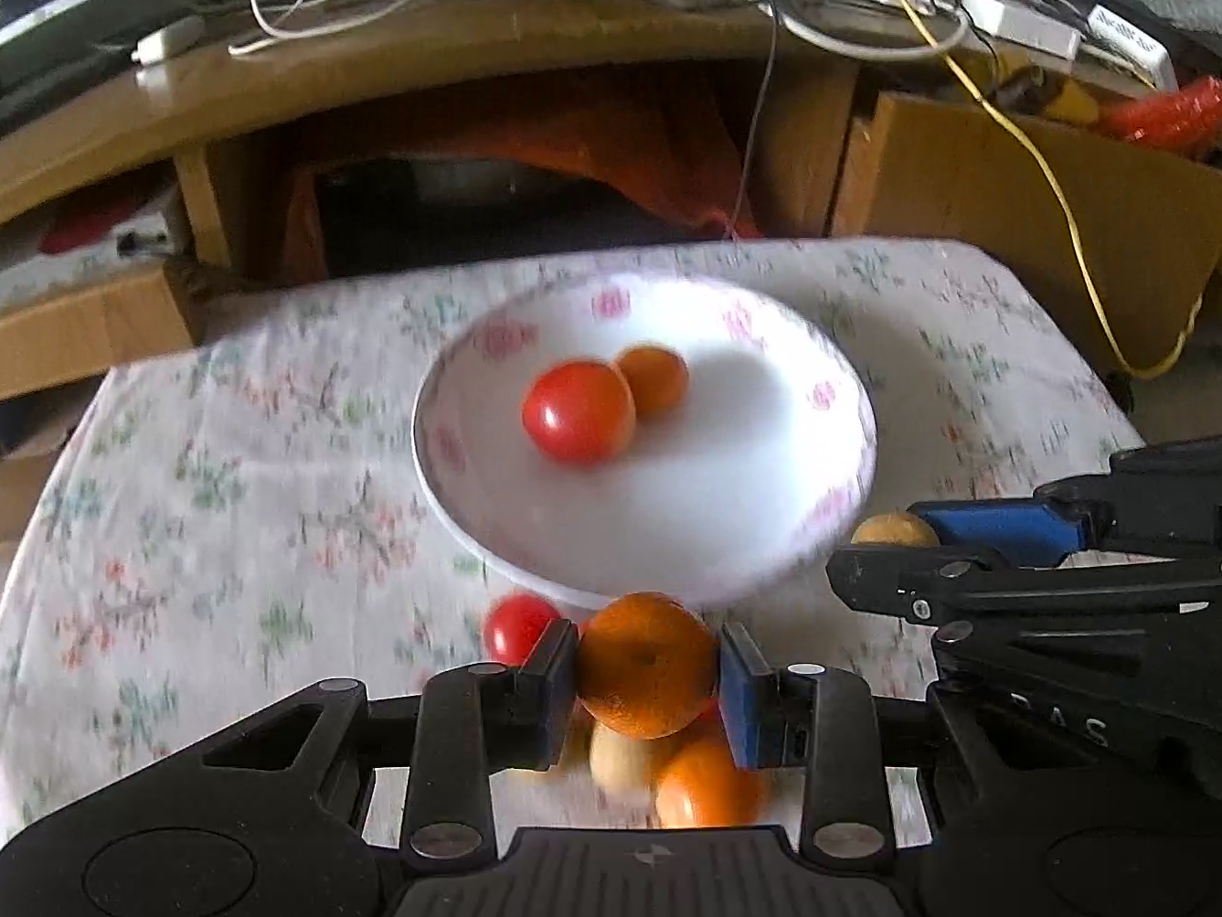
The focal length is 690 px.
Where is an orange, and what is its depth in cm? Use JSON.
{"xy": [645, 665], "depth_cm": 13.8}
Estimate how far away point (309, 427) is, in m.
0.290
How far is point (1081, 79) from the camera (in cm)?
37.9
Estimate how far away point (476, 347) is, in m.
0.288
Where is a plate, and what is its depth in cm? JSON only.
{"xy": [846, 468], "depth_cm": 25.5}
